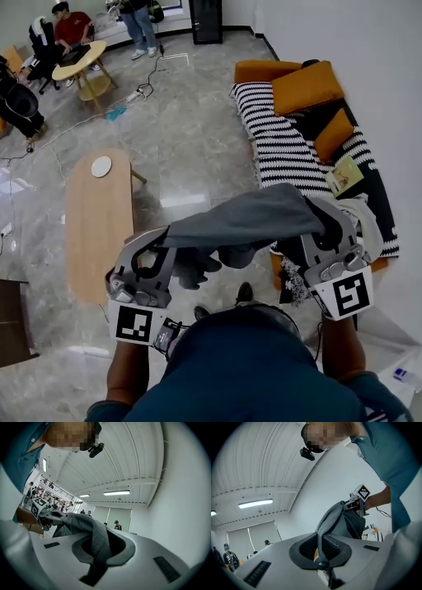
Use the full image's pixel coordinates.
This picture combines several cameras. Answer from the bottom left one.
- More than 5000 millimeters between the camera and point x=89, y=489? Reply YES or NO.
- NO
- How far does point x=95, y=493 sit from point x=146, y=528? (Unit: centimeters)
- about 354.0 centimeters
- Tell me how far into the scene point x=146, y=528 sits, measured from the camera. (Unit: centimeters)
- about 200.1 centimeters
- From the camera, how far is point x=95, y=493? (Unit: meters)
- about 3.114 meters
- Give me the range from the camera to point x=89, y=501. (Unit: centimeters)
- about 498.6 centimeters
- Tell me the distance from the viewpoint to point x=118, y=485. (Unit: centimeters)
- about 168.7 centimeters
